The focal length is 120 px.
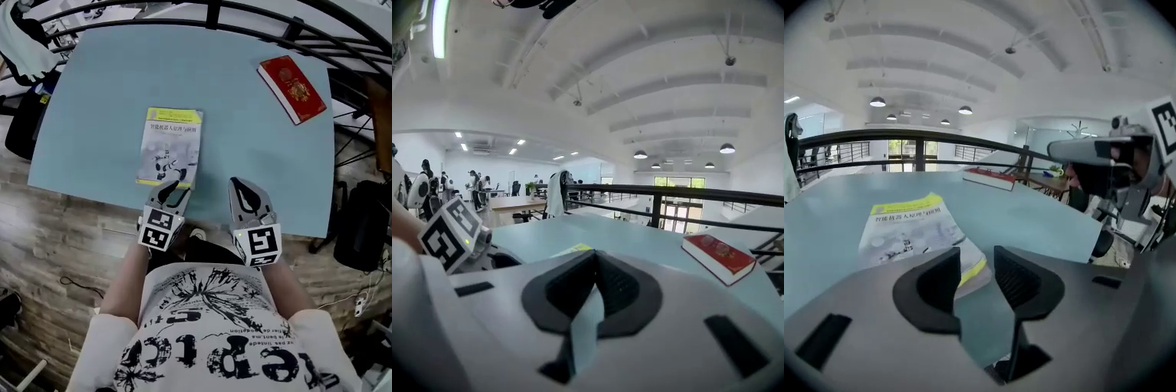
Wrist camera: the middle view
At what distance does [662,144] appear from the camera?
4722mm

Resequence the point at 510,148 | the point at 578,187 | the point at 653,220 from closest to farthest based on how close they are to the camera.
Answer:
the point at 653,220 → the point at 578,187 → the point at 510,148

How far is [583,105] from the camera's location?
125.63 inches

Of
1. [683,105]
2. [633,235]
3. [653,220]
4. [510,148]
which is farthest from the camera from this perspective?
[510,148]

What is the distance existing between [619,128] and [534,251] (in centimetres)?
516.7

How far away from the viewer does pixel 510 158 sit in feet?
16.859

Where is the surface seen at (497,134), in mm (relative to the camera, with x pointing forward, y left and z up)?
(2299, 2280, 1503)

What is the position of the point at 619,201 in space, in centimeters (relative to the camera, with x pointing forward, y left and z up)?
(563.0, -158.1, -29.1)

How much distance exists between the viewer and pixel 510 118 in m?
2.384

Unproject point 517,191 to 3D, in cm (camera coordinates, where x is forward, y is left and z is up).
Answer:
(404.4, 262.6, 18.0)

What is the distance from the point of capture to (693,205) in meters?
4.664

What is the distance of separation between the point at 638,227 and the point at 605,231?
0.226 metres

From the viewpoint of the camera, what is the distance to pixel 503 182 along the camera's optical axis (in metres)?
5.029

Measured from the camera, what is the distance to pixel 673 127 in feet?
11.441

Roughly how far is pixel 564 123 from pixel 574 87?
3.928 feet

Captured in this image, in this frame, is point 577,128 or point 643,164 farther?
point 643,164

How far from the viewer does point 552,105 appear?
282.7 centimetres

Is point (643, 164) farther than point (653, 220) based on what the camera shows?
Yes

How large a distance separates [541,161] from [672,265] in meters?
6.679

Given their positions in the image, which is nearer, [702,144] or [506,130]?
[506,130]

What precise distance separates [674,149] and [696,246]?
242.70 inches

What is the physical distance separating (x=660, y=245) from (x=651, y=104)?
4.268 m

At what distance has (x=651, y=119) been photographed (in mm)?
3429
